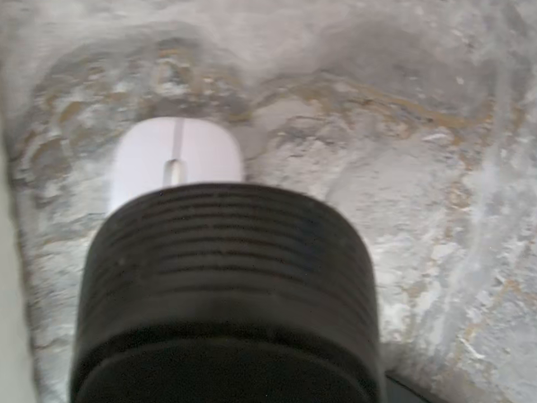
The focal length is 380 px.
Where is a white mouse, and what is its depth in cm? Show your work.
Pixel: (172, 150)
Edges: (112, 170), (236, 140)
Size in pixels = √((236 − 112)² + (170 − 140)²) = 128 px
Real size ≈ 5.3 cm
Distance from the camera = focal length × real size / size in pixels = 380 × 5.3 / 128 = 15.7 cm
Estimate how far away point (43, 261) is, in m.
0.185
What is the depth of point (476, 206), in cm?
17.4
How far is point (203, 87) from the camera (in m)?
0.170
